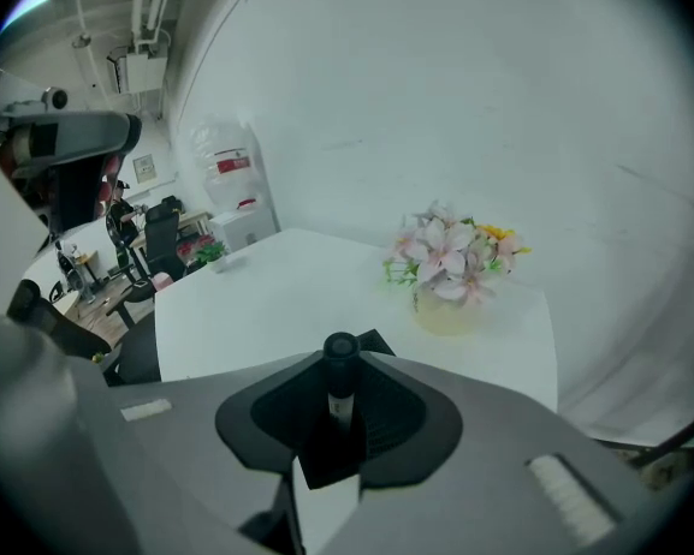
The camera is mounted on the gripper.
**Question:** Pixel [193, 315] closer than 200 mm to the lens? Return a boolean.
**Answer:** False

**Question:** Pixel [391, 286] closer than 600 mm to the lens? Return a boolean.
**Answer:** True

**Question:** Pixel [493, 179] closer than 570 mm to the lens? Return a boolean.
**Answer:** True

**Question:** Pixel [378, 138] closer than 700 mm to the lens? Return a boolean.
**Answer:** True

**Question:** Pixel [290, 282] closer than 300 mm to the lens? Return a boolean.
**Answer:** False

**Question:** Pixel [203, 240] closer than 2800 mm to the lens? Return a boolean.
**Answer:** True

